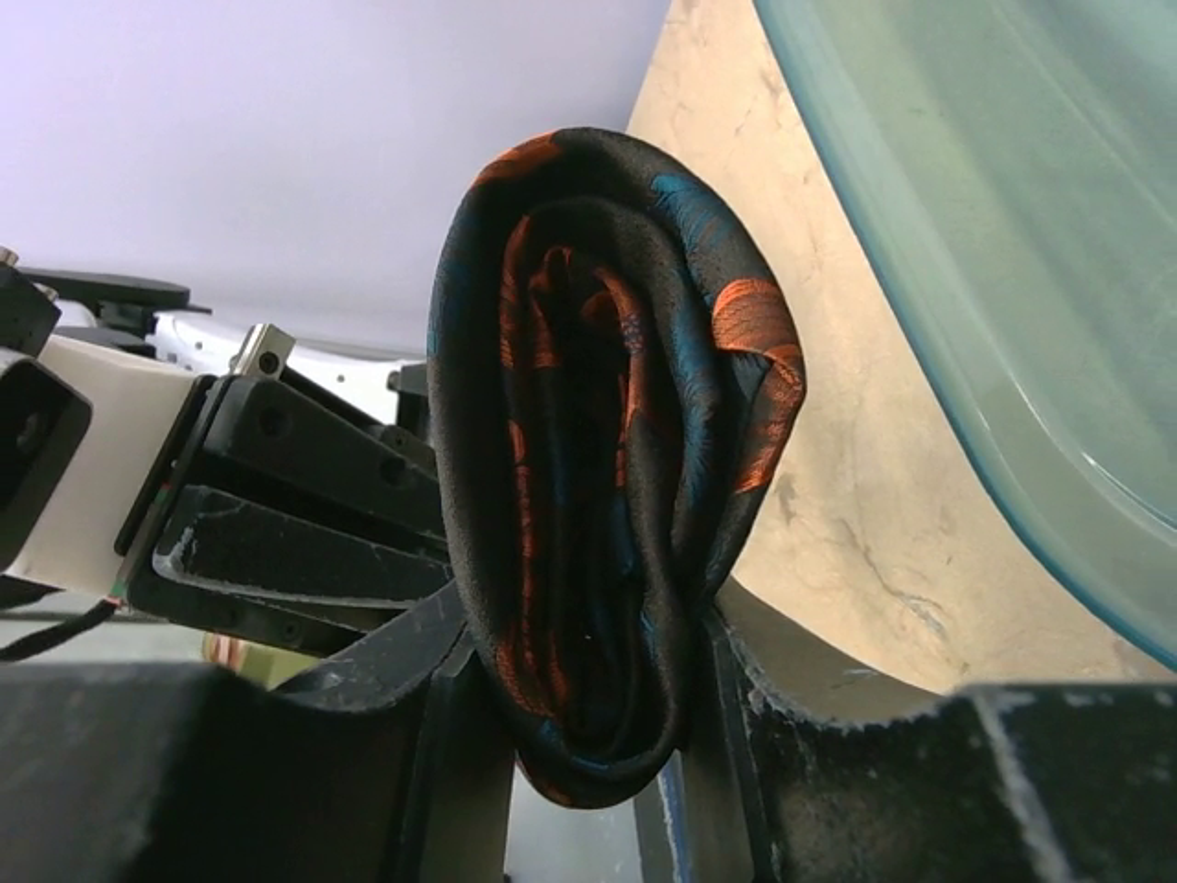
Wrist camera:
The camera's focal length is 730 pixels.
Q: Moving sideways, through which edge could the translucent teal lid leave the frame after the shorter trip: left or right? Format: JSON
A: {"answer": "right"}
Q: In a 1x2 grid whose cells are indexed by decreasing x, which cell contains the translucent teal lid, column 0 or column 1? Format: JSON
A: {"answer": "column 0"}
